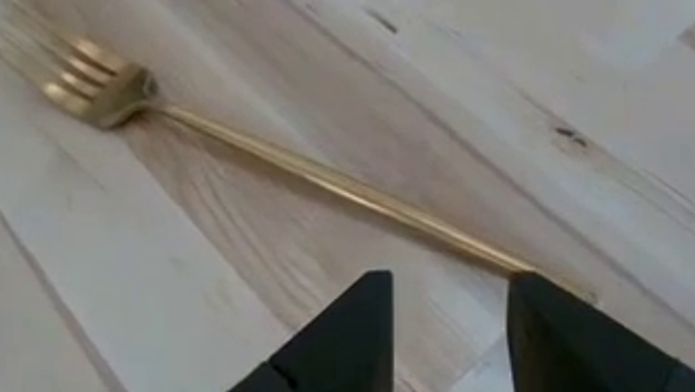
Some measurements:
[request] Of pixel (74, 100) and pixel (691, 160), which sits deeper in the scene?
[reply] pixel (74, 100)
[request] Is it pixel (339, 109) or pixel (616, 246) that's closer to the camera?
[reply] pixel (616, 246)
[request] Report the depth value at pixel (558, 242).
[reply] 0.204 m
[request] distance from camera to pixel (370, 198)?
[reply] 0.219 m
